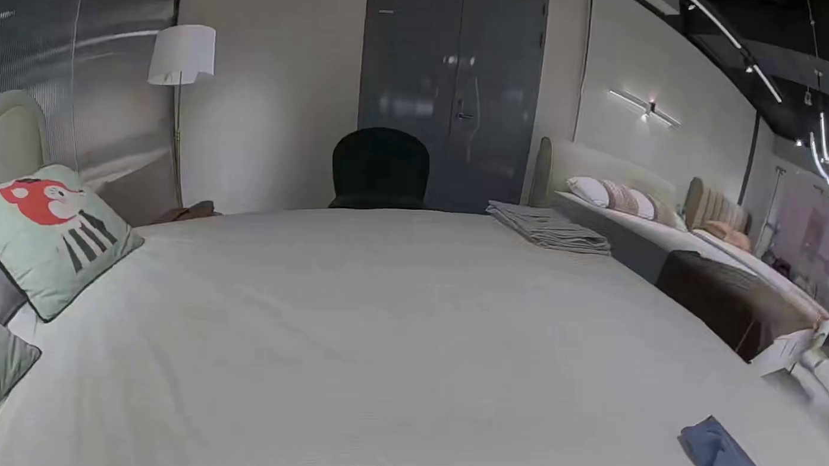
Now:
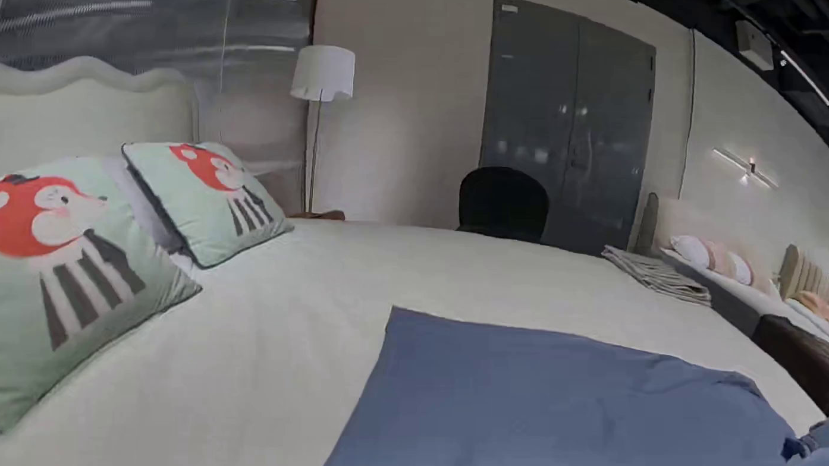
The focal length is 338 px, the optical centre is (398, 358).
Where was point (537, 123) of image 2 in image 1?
[418, 78]
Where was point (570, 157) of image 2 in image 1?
[455, 109]
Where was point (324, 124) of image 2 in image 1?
[188, 107]
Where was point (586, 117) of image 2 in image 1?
[473, 68]
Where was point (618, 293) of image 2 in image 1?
[502, 261]
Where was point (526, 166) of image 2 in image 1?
[407, 123]
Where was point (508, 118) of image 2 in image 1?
[387, 76]
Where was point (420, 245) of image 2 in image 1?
[274, 238]
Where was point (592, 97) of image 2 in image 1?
[479, 47]
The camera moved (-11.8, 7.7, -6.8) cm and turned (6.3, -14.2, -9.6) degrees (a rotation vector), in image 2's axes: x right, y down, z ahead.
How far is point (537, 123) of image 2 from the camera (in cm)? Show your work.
In image 1: (418, 78)
Lens distortion: too large to triangulate
Estimated depth: about 204.2 cm
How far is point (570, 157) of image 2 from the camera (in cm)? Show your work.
In image 1: (455, 109)
Lens distortion: too large to triangulate
Estimated depth: about 214.3 cm
